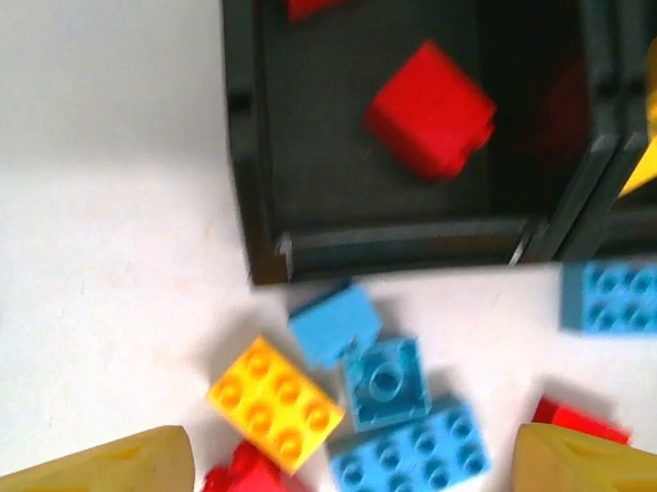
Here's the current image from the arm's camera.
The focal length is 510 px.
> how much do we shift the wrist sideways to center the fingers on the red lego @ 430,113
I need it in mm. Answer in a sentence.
The sideways correction needed to align the end effector with the red lego @ 430,113 is 31 millimeters to the right.
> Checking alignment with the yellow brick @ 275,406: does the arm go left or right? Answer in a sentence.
To line up with the yellow brick @ 275,406, the gripper must shift left.
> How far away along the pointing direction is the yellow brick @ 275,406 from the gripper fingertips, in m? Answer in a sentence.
Along the gripper's pointing direction, the yellow brick @ 275,406 lies ahead of the fingertips by 0.088 meters.
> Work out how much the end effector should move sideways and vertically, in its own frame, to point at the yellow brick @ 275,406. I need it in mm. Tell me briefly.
Go 29 millimeters to the left and 67 millimeters down.
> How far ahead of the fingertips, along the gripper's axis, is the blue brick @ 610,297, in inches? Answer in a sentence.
The forward distance from the fingertips along the tool axis to the blue brick @ 610,297 is 4.9 inches.
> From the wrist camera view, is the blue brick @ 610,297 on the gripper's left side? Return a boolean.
false
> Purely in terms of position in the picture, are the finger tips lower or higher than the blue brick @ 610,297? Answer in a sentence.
In the picture, the finger tips appear lower than the blue brick @ 610,297.
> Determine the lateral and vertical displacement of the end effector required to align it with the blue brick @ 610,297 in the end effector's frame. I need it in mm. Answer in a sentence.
The gripper should go 114 millimeters to the right and 37 millimeters down.
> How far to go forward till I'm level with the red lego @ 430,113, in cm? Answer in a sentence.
The approach-axis offset between the TCP and the red lego @ 430,113 is 13.4 centimeters.
